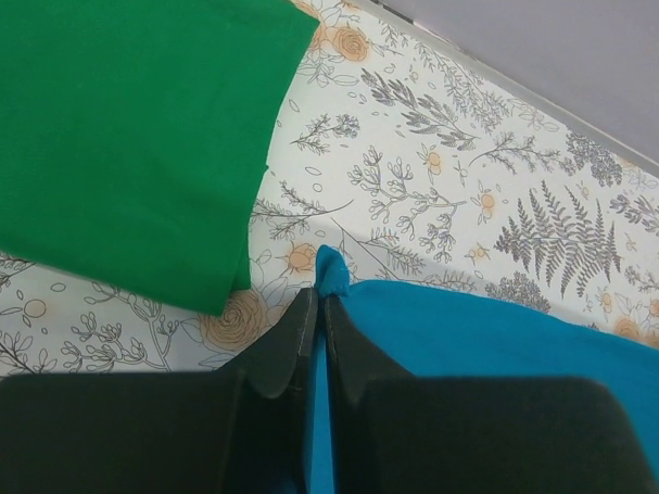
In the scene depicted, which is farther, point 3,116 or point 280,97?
point 280,97

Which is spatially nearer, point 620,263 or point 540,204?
point 540,204

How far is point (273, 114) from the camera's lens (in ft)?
0.840

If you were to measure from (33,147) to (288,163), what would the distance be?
137 millimetres

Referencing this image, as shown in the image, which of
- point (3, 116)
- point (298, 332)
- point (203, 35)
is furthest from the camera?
point (203, 35)

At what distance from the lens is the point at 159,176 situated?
0.713 feet

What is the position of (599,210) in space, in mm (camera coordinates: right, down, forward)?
(253, -35, 399)

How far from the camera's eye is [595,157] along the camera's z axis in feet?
1.345

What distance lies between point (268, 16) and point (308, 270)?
159 mm

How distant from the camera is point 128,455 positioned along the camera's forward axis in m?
0.029

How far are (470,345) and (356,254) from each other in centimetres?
9.8

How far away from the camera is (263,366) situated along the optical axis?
81mm

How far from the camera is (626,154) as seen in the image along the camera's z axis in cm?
43.5

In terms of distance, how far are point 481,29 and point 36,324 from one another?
1.249ft

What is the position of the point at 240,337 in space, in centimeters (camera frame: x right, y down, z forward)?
(-5.1, 5.1, 24.2)

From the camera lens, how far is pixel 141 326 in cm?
22.1

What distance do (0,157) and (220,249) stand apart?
0.348ft

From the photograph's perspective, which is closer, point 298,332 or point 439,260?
point 298,332

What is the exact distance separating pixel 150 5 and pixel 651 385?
0.451m

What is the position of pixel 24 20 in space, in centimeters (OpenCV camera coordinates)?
(-14.7, -11.0, 20.2)

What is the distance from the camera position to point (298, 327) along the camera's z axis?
0.345ft

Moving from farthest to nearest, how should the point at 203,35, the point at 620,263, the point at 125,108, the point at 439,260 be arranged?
the point at 620,263, the point at 439,260, the point at 203,35, the point at 125,108

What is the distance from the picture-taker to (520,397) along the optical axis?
3.2 centimetres
